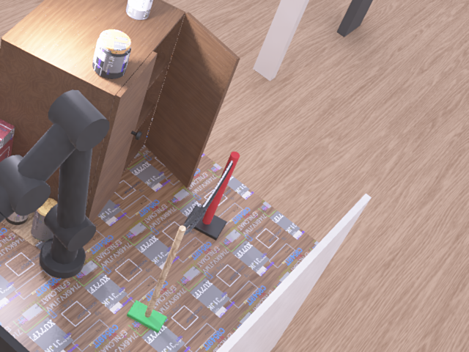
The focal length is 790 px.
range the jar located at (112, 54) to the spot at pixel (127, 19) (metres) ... 0.27
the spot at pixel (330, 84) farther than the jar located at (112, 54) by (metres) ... 2.28
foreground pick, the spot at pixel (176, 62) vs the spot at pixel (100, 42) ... spot at pixel (100, 42)
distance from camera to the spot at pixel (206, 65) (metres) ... 2.25
